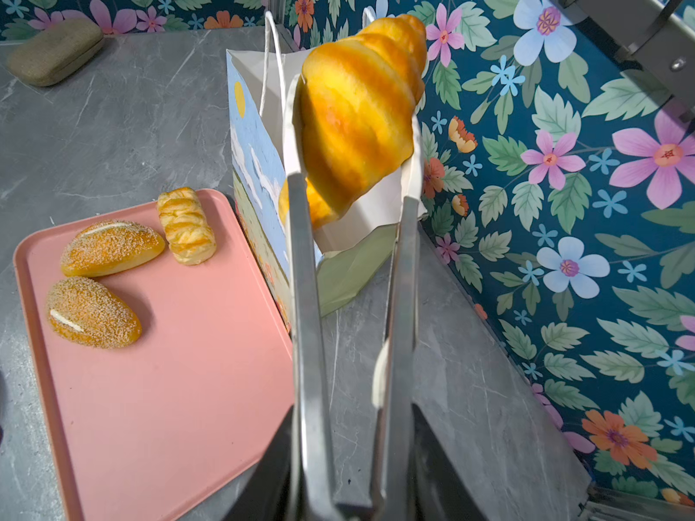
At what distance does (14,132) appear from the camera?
452mm

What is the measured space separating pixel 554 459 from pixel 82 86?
3.298ft

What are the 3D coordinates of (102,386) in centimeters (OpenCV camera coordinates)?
(-29.6, 14.1, 36.2)

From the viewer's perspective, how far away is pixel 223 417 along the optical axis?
0.382 meters

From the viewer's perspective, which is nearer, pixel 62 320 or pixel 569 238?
pixel 62 320

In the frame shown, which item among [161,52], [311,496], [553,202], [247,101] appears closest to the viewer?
[311,496]

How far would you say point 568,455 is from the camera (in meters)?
0.497

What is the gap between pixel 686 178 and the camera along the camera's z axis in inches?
11.56

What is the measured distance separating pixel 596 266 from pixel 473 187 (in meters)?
0.203

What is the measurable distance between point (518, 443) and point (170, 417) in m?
0.518

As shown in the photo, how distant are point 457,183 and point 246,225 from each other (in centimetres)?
36.8

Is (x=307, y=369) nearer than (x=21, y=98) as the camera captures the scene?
Yes

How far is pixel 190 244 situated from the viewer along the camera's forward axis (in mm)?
412

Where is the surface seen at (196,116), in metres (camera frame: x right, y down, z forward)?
(-0.287, -0.261, 0.557)

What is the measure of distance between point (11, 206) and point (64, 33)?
0.310m

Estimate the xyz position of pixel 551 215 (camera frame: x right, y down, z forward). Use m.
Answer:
(0.292, -0.061, 0.415)

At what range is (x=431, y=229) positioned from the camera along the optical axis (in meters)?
0.605

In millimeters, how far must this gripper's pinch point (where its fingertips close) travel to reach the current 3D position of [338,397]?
364

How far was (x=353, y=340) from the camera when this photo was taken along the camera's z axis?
472mm

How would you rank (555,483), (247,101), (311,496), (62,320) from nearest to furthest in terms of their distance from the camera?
(311,496) < (247,101) < (62,320) < (555,483)

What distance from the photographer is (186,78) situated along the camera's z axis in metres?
0.587

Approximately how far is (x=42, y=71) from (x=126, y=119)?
0.125 metres

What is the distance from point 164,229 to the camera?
417mm

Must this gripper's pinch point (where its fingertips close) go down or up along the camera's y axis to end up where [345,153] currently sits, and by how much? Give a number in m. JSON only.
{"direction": "up", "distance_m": 0.087}

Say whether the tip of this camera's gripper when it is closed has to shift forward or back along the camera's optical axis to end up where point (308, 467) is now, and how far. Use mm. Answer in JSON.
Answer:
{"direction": "back", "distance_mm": 33}

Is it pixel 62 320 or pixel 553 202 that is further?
pixel 553 202

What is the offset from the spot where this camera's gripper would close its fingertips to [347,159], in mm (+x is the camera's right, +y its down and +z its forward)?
(0, -85, 18)
